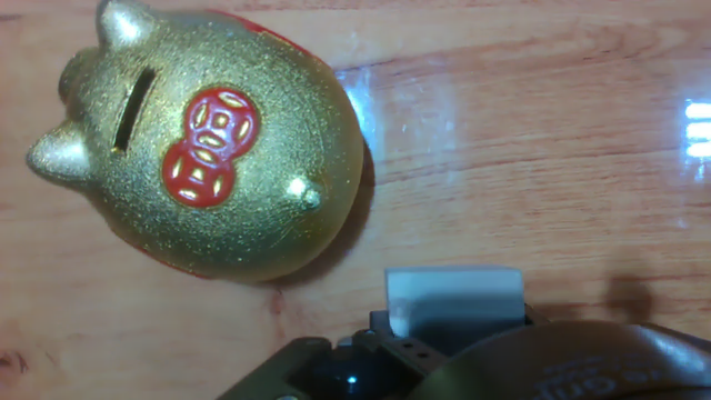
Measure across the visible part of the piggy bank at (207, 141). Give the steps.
Actual size ≈ 15.6 cm
Edges: (64, 70), (348, 212)
Size in pixels = √((348 − 64)² + (212 − 70)²) = 318 px
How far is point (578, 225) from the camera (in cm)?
31.7
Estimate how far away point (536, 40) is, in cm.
32.1
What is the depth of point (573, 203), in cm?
31.7
